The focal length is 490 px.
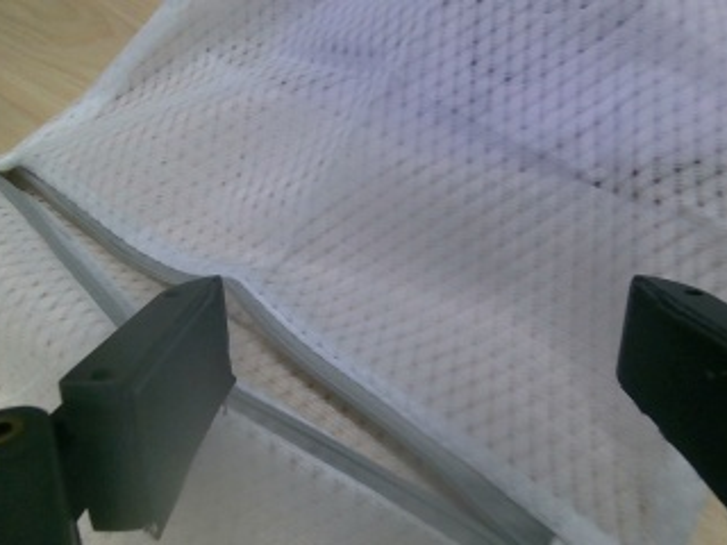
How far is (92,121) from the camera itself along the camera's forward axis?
0.739 feet

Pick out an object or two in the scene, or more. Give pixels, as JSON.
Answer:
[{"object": "mesh", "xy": [489, 205]}]

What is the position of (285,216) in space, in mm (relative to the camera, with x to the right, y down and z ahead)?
(-29, -20, 183)

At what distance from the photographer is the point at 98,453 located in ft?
0.211

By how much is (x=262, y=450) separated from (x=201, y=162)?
0.120 meters

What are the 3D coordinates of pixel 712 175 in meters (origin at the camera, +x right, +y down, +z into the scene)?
(0.106, -0.029, 0.146)

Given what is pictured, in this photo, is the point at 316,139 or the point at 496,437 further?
the point at 316,139

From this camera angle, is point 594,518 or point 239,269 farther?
point 239,269

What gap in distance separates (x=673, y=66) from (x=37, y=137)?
0.835 feet

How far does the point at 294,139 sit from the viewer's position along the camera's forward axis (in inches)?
7.72

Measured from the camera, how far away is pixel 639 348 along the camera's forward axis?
90mm

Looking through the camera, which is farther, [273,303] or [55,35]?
[55,35]

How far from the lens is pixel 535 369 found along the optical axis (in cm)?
14.7

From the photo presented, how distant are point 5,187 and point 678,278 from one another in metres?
0.251

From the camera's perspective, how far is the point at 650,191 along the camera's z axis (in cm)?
15.0

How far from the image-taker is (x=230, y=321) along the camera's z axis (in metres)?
0.169

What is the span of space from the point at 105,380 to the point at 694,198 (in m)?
0.162

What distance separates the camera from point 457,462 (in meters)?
0.137
